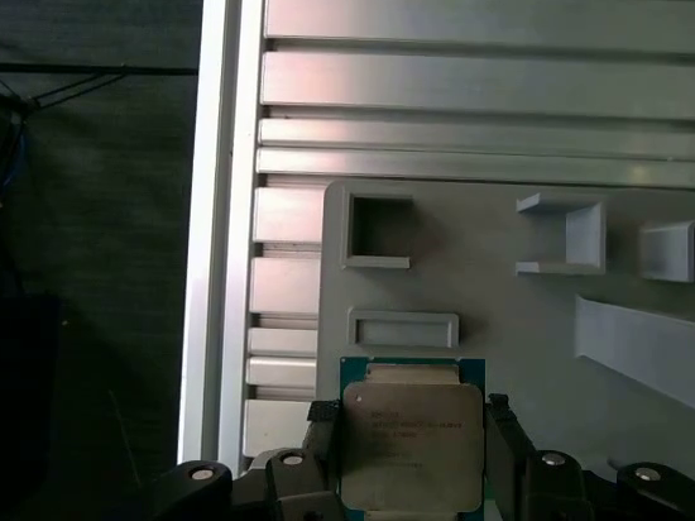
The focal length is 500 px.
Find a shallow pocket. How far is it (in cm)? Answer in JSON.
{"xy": [403, 329], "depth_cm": 25.9}
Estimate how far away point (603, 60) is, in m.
0.284
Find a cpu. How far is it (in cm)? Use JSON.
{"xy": [410, 447], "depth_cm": 14.8}
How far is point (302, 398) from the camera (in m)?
0.275
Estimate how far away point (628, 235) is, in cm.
27.2
